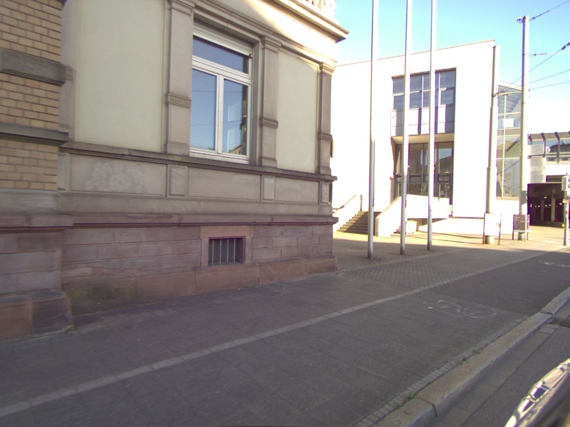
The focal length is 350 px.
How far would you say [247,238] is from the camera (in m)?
6.08

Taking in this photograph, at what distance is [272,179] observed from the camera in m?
6.52

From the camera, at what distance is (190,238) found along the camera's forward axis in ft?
17.4

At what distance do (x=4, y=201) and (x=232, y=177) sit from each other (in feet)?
10.7

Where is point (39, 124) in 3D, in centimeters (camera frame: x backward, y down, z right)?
(-350, -89, -255)

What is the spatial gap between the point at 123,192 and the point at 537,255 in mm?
12515

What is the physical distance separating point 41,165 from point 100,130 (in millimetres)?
1150

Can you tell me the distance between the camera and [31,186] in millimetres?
3477

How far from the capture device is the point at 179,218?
5.10m

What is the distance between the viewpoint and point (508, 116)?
25.3 m

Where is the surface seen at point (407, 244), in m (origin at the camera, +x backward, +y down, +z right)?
(-14.00, 1.14, 4.68)

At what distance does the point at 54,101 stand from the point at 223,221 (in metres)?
2.82

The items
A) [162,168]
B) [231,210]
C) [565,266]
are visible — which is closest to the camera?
[162,168]

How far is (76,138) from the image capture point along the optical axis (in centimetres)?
426

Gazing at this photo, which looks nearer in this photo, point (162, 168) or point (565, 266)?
point (162, 168)

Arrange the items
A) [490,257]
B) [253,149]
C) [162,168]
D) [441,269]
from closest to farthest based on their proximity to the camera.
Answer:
[162,168] < [253,149] < [441,269] < [490,257]

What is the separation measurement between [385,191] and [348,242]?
457 inches

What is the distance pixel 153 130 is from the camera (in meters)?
4.99

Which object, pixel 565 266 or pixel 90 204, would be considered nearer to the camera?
pixel 90 204

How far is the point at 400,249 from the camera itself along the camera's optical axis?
1227 cm

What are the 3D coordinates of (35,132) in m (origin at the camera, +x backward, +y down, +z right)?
(-3.41, -0.79, -2.53)

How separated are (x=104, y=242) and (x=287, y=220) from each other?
3258mm

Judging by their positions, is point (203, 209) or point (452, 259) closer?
point (203, 209)
